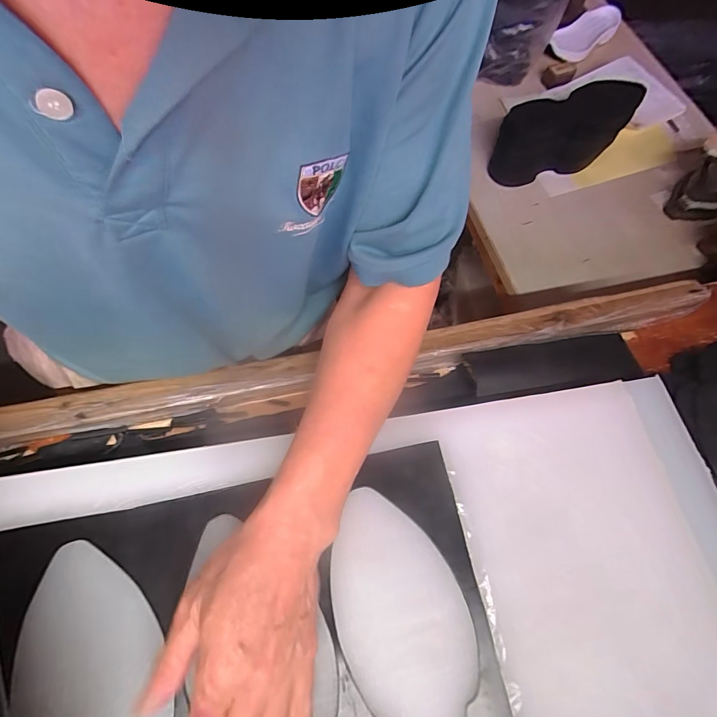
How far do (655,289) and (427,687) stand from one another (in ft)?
1.645

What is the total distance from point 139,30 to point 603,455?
42.8 centimetres

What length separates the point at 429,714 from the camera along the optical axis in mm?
284

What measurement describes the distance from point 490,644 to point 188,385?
0.334 metres

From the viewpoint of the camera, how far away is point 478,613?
1.022 ft

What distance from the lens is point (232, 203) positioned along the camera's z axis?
0.226 m

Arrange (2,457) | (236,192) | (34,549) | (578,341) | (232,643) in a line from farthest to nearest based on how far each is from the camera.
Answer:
(578,341), (2,457), (34,549), (232,643), (236,192)

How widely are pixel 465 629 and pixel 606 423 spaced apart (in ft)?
0.737

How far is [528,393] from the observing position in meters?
0.415

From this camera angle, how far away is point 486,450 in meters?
0.364

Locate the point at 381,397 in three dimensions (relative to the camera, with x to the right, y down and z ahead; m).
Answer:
(0.018, 0.030, 0.317)

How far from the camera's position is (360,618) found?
30.4cm

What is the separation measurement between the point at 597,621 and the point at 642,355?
0.983 feet

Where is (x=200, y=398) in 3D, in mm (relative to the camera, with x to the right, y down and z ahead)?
(-152, 38, 393)

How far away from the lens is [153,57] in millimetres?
154

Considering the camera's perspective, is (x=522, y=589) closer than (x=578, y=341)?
Yes

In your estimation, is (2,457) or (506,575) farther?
(2,457)

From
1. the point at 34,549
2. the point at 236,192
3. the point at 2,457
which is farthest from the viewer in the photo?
the point at 2,457

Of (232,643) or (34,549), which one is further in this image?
(34,549)

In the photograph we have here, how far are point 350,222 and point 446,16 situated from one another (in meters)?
0.124

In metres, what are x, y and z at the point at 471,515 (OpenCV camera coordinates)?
(0.094, 0.130, 0.339)

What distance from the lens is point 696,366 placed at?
453mm

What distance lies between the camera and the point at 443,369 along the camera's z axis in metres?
0.447
